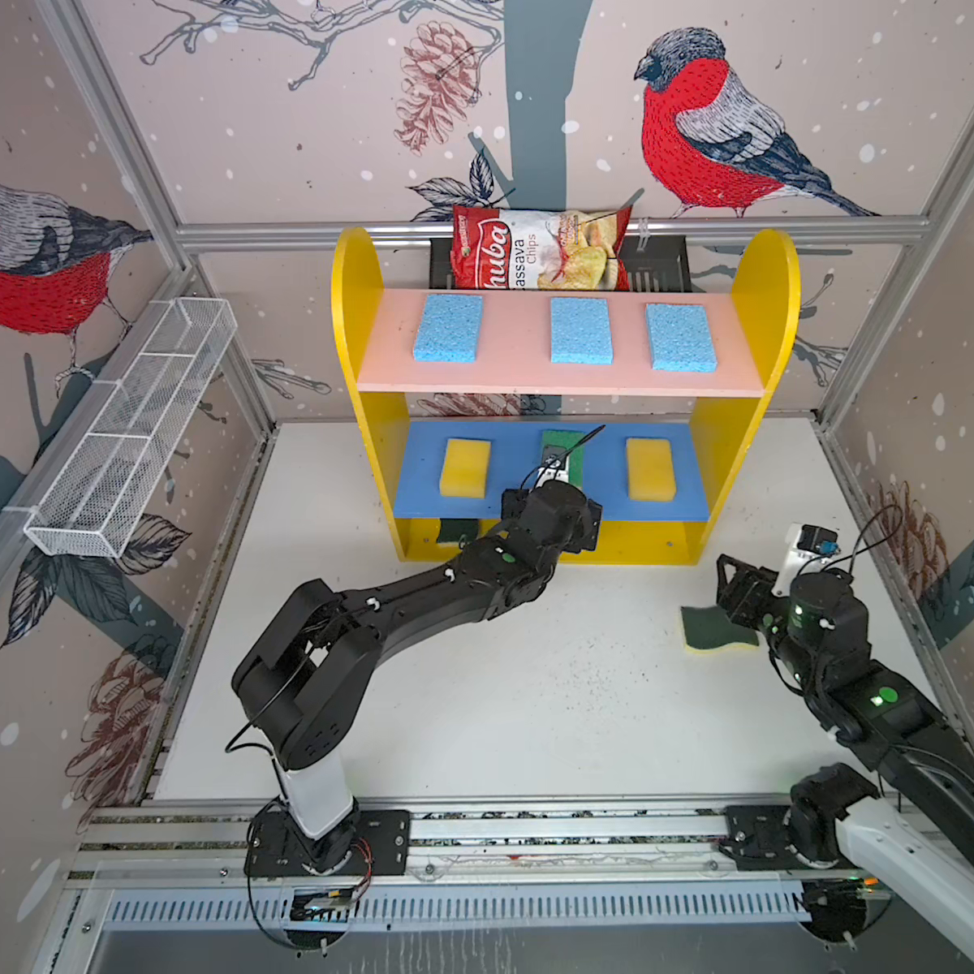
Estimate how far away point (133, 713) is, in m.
0.860
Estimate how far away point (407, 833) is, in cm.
74.8
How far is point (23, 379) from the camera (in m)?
0.692
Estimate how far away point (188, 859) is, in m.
0.748
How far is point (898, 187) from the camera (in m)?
0.915
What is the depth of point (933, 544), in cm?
95.4
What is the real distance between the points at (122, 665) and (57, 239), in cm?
57.8
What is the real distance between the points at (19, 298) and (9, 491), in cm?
22.5
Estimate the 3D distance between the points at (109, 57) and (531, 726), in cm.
106.6
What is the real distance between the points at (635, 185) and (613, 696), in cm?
78.1
